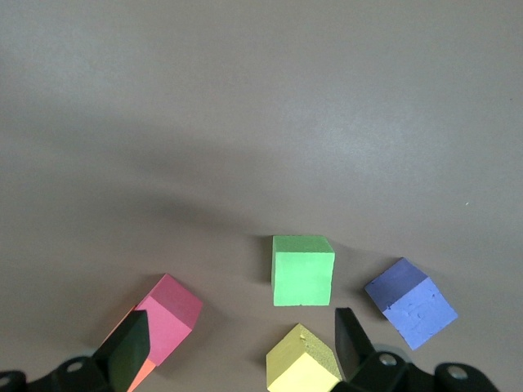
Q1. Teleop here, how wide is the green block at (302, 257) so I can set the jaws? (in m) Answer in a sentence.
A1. From the image, the width of the green block at (302, 257) is estimated at 0.060 meters.

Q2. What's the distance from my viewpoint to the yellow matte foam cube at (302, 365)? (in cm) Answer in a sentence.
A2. Seen from the camera, the yellow matte foam cube at (302, 365) lies at a depth of 34.1 centimeters.

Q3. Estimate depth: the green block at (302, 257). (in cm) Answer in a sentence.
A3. The z-distance from the camera to the green block at (302, 257) is 31.9 centimeters.

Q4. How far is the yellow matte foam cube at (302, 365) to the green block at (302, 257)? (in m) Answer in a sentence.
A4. The real-world distance between the yellow matte foam cube at (302, 365) and the green block at (302, 257) is approximately 0.124 meters.

